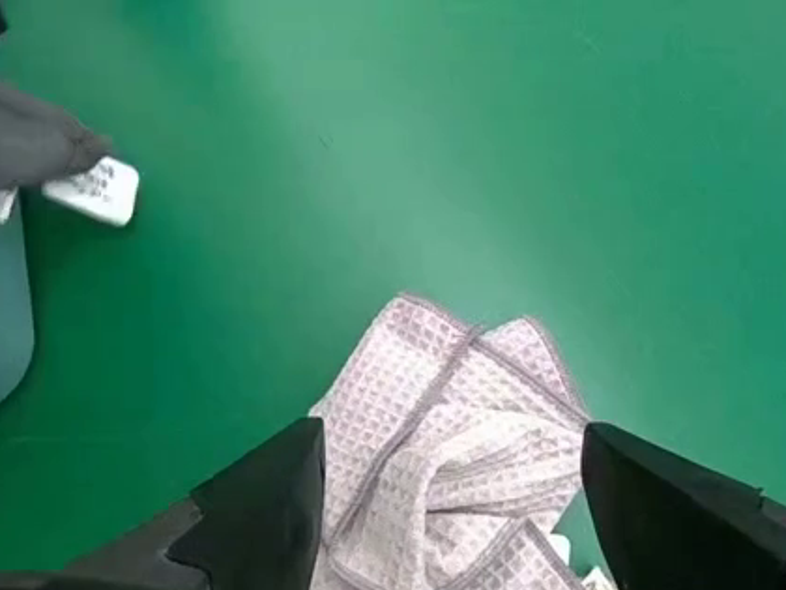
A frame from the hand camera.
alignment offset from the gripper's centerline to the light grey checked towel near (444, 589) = Right 0.009 meters and down 0.141 meters.
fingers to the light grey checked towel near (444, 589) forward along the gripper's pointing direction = 0.118 meters.
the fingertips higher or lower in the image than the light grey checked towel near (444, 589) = Higher.
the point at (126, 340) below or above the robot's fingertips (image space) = Above.
